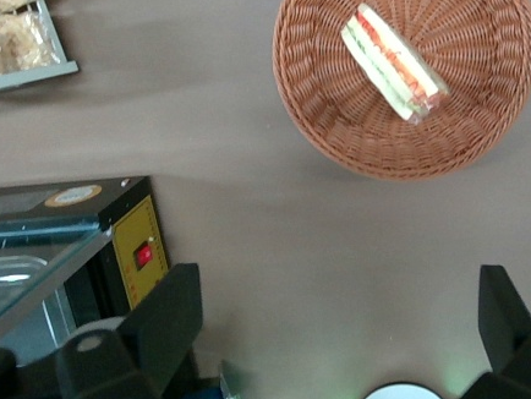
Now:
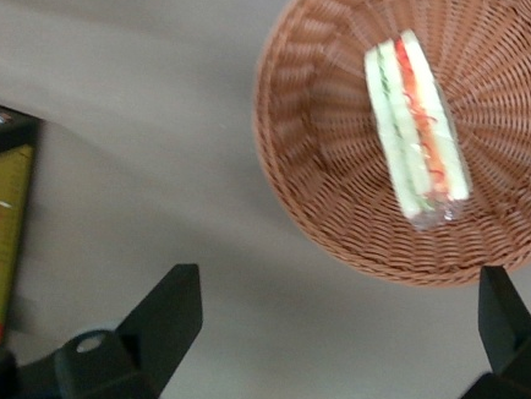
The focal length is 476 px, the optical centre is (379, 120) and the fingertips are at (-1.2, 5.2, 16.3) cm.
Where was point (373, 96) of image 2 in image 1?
[355, 56]
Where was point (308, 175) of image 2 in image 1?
[340, 132]
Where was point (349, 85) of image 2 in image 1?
[339, 58]
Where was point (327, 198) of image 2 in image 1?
[359, 142]
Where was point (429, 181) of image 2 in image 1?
[410, 91]
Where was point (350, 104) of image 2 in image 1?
[346, 71]
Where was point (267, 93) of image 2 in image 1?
[288, 87]
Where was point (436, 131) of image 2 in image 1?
[403, 59]
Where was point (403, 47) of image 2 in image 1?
[361, 16]
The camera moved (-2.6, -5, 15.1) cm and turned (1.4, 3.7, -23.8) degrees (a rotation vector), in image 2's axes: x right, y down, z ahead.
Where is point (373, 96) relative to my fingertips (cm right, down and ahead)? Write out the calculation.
In image 1: (355, 56)
Lens distortion: small
Corrected for the turn = (355, 56) rotated by (-1.4, -3.7, 23.8) degrees = (351, 57)
Parallax in y = 57 − 96 = -39 px
Pixels from centre = 57 − 120 = -63 px
Depth = (focal length × move down − pixels from centre × move ahead) / parallax = (476 × (-5) − (-63) × 15.1) / (-39) = (-2380 − (-951.3)) / (-39) = -1428.7 / (-39) = 36.6 cm
Right of the camera = (x − centre x) × depth / focal length = (373 − 379) × 36.6 / 476 = -0.5 cm
Down from the camera = (y − centre y) × depth / focal length = (96 − 120) × 36.6 / 476 = -1.8 cm
Offset = (right, down, depth) − fingertips = (-0.5, -1.8, 36.6) − (-1.2, 5.2, 16.3) = (0.7, -7.0, 20.3) cm
Between the fingers? no
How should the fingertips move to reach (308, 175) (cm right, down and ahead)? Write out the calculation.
In image 1: (340, 132)
Lens distortion: small
Corrected for the turn = (340, 132) rotated by (-1.4, -3.7, 23.8) degrees = (306, 120)
Parallax in y = 120 − 175 = -55 px
Pixels from centre = 120 − 120 = 0 px
Depth = (focal length × move down − pixels from centre × move ahead) / parallax = (476 × (-5) − 0 × 15.1) / (-55) = (-2380 − 0) / (-55) = -2380 / (-55) = 43.3 cm
Right of the camera = (x − centre x) × depth / focal length = (308 − 379) × 43.3 / 476 = -6.5 cm
Down from the camera = (y − centre y) × depth / focal length = (175 − 120) × 43.3 / 476 = 5.0 cm
Offset = (right, down, depth) − fingertips = (-6.5, 5.0, 43.3) − (-1.2, 5.2, 16.3) = (-5.3, -0.2, 27.0) cm
Between the fingers? no
